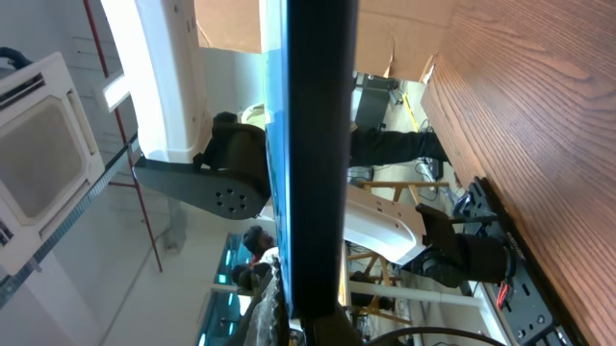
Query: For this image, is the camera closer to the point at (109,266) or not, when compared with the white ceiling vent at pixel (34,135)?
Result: No
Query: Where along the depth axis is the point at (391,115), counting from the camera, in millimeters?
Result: About 3428 millimeters
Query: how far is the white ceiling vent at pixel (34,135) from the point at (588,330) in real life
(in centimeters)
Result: About 202.3 centimeters
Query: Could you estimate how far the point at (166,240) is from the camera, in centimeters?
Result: About 377.7 centimeters
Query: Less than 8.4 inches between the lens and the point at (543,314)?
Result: No
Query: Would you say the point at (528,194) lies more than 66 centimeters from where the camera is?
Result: No
